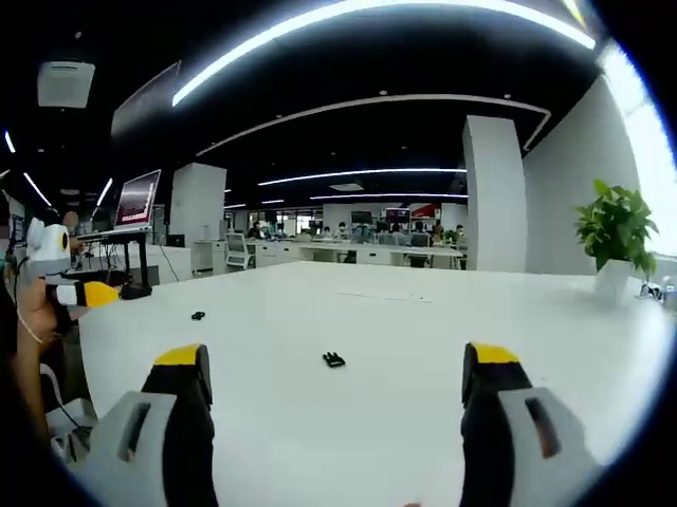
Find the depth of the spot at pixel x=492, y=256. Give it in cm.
224 cm
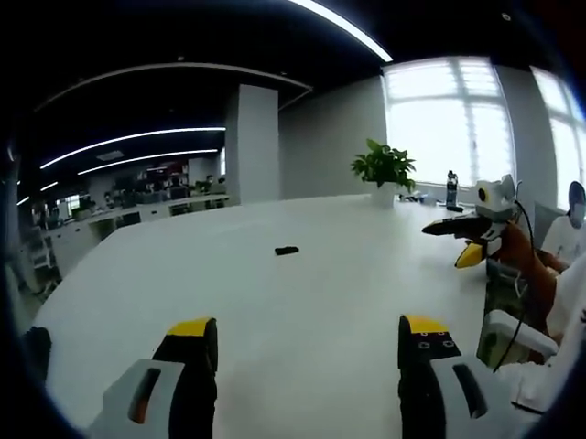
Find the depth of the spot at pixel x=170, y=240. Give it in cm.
46 cm
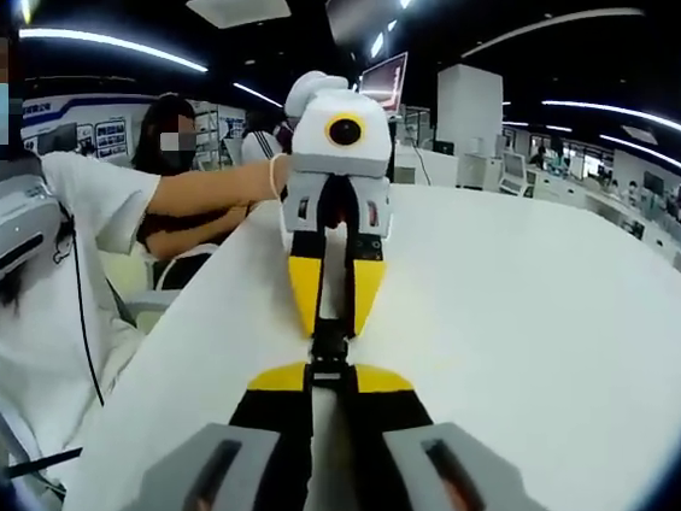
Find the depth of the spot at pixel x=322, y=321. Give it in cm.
16 cm
